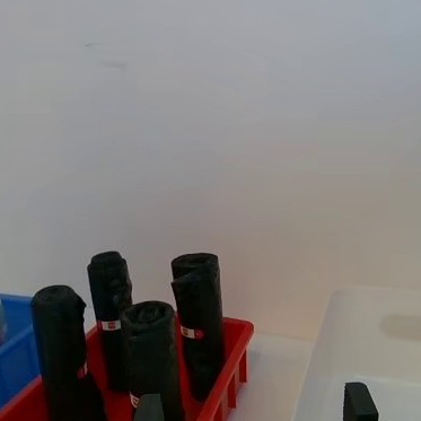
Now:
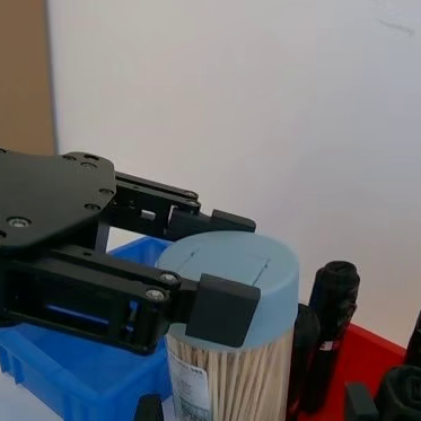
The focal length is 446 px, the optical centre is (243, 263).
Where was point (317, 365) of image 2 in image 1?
[117, 344]
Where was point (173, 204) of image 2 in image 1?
moved
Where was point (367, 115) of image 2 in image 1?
[116, 138]
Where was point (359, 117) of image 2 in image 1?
[111, 141]
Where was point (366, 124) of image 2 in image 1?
[118, 145]
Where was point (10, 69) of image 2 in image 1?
out of view
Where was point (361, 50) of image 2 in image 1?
[94, 87]
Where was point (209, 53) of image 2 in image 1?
out of view
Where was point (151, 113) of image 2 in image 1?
out of view
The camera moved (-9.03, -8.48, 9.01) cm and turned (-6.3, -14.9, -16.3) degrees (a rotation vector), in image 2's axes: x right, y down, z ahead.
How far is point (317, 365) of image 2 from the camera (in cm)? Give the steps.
In image 1: (117, 344)
Lens distortion: small
With the camera's turn undone = (117, 344) rotated by (6.3, 14.9, 16.3) degrees = (226, 272)
Parallax in y = 272 - 365 = -93 px
Pixels from centre = 272 - 263 = 9 px
Depth = (focal length * move down - pixels from centre * move ahead) / parallax = (446 * (-8.48) - 9 * 9.01) / (-93) = (-3782.08 - 81.09) / (-93) = -3863.17 / (-93) = 41.5 cm
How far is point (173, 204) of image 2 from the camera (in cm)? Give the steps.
In image 1: it moved, so can't triangulate
Estimated depth ≈ 18.3 cm
